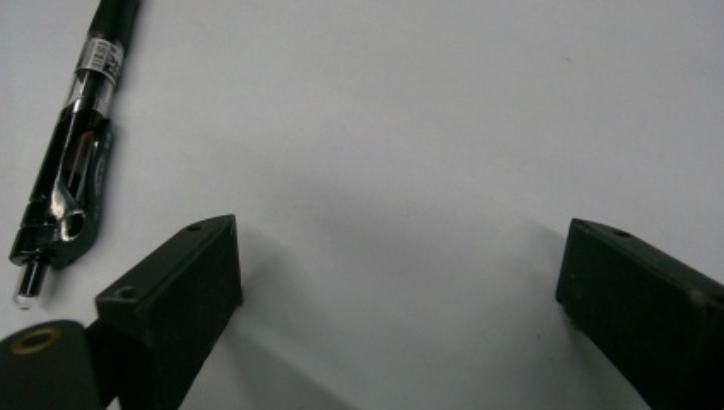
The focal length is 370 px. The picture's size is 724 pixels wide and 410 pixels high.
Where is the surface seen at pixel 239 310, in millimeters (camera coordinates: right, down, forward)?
(-31, 27, 96)

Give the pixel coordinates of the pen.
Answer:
(74, 171)

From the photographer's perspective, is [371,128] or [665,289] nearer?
[665,289]

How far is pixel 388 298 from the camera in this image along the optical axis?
98mm

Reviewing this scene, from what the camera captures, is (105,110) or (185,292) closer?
(185,292)

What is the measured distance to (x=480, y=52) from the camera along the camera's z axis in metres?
0.143

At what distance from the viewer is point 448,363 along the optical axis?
9.0 cm

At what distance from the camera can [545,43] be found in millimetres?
145

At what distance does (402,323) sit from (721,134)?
0.128 m

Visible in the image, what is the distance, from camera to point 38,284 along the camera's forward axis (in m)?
0.092

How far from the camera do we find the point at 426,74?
0.449 ft

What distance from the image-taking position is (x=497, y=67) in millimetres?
139

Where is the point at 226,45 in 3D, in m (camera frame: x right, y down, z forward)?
(-0.052, -0.063, 0.144)

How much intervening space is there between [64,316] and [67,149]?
0.048m

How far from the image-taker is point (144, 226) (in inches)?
4.20

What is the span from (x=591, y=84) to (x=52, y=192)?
7.01 inches

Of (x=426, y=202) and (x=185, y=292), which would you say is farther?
(x=426, y=202)

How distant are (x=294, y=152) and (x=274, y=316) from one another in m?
0.052
